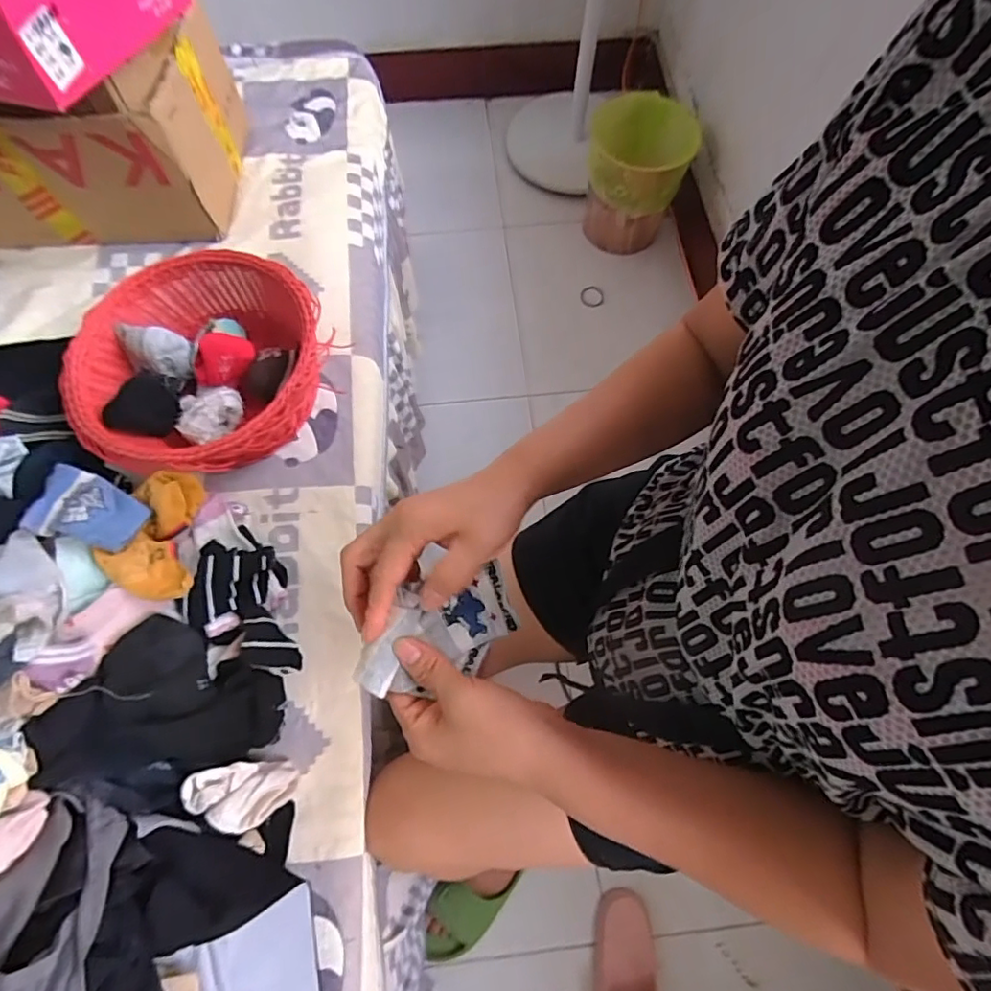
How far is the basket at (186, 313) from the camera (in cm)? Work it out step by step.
Opposite edges: (62, 361), (323, 361)
Physical size ≈ 31.3 cm
Size in pixels = 323 − 62 = 261 px
Focal length ≈ 550 px
Distance from the camera = focal length × physical size / size in pixels = 550 × 31.3 / 261 = 66.0 cm
